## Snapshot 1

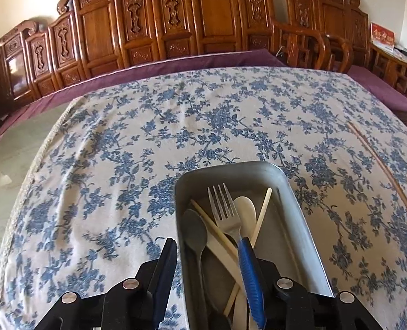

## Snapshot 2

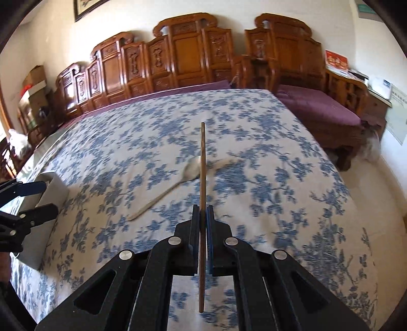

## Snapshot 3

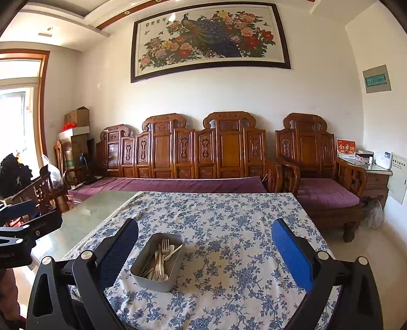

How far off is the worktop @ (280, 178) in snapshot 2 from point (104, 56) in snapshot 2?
65.6 inches.
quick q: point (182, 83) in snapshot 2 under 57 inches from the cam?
Yes.
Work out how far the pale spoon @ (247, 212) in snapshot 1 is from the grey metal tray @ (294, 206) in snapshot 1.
2.2 inches.
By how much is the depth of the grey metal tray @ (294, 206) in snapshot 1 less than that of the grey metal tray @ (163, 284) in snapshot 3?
5.1 inches.
